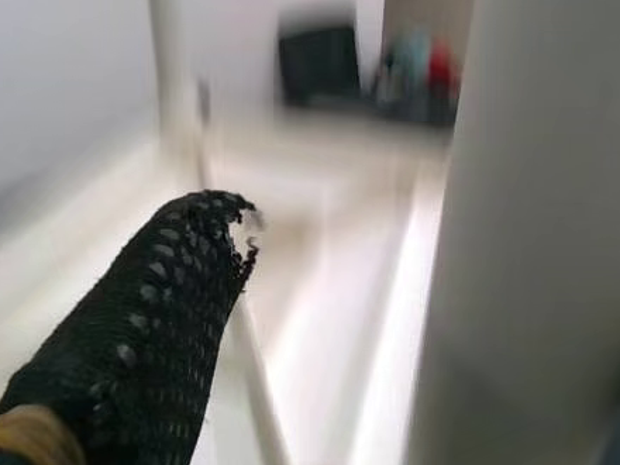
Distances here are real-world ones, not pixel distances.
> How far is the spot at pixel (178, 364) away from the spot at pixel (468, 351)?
About 1.5 inches.
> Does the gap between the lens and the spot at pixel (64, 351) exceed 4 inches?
Nope.
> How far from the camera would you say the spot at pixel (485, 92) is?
Maybe 2.5 inches.
